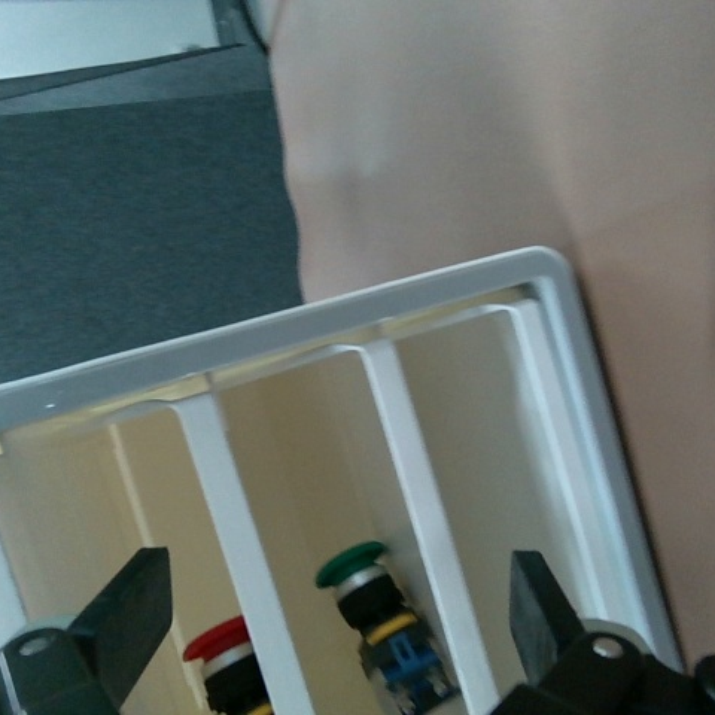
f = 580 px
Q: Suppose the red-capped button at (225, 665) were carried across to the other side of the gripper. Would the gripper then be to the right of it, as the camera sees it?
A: no
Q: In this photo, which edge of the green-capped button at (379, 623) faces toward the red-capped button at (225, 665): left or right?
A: left
